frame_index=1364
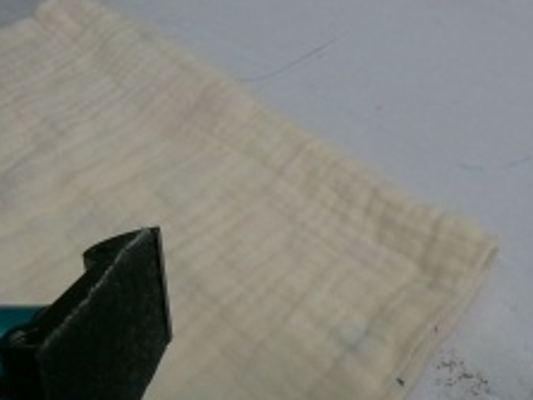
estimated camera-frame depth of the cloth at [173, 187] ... 22.7 cm
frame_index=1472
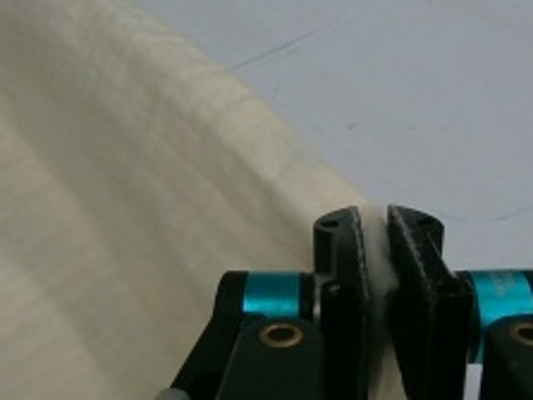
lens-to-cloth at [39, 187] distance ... 18.4 cm
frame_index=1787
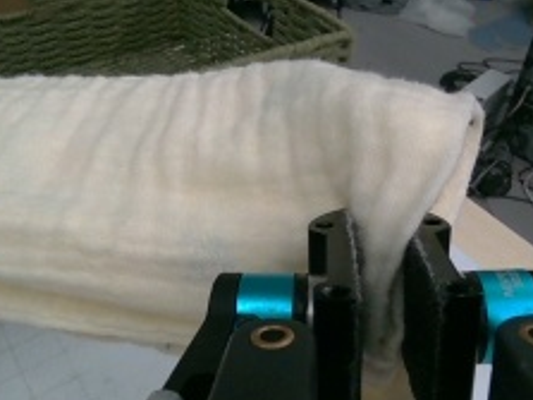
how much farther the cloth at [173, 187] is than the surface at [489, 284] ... 5.9 cm
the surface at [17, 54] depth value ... 50.3 cm
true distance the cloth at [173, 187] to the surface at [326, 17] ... 28.3 cm
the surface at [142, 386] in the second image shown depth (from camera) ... 12.9 cm
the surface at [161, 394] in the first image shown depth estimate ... 16.2 cm
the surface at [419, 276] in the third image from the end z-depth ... 18.6 cm
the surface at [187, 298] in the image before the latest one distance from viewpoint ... 14.4 cm
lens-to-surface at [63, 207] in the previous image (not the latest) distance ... 17.9 cm
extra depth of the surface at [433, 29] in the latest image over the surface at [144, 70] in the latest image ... 173.0 cm
